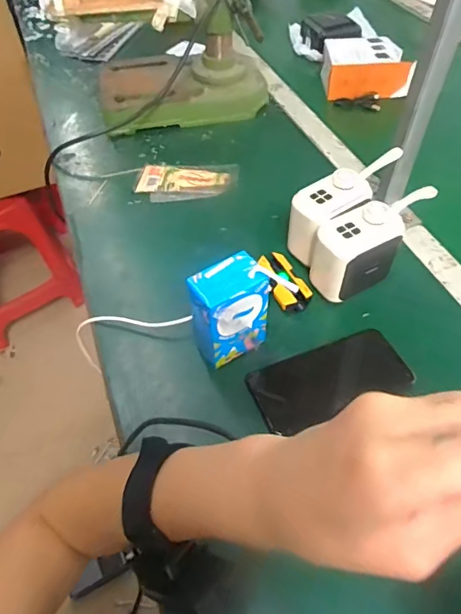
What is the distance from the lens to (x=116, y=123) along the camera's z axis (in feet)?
2.453

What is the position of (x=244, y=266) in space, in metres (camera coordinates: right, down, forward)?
(0.013, -0.038, 0.418)

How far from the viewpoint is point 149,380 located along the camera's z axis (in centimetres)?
46.7

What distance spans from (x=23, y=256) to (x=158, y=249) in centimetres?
150.5

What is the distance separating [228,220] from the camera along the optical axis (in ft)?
2.003

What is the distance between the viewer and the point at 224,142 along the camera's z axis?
74.0 centimetres

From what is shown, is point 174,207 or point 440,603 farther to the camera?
point 174,207

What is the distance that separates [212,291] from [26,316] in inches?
49.62

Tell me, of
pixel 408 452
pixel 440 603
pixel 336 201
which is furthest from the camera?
pixel 336 201

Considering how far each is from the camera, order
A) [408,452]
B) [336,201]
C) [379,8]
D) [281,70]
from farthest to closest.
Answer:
[379,8], [281,70], [336,201], [408,452]

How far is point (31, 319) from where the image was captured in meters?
1.485

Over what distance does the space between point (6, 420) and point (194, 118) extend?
110.9 centimetres

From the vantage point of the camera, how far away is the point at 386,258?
498 mm

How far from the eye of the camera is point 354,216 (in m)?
0.476

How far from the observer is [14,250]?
1.857 m

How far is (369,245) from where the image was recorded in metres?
0.461

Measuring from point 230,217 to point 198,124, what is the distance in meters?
0.249

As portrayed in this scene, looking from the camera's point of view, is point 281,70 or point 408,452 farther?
point 281,70

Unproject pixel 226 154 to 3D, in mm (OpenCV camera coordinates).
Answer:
(-6, -240, 715)

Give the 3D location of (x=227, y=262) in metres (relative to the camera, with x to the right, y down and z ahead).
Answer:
(-0.003, -0.041, 0.419)

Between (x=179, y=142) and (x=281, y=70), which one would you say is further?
(x=281, y=70)

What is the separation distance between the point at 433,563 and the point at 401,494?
43 mm

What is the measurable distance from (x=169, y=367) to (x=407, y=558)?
0.341 metres
